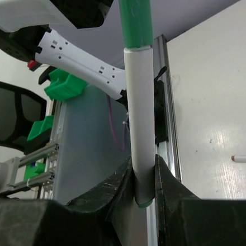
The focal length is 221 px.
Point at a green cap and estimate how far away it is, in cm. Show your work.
Position in the image: (136, 22)
Edge pixels: (122, 24), (151, 21)
Apparent size = √((151 − 122)² + (24 − 21)²) = 29 px
Actual size ≈ 1.1 cm
Depth = focal length × actual size ÷ apparent size = 221 × 1.1 ÷ 29 = 8.4 cm
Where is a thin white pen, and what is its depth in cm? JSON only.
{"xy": [140, 111], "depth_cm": 10.0}
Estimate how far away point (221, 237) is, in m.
0.031
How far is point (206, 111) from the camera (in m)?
0.548
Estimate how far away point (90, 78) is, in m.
0.483
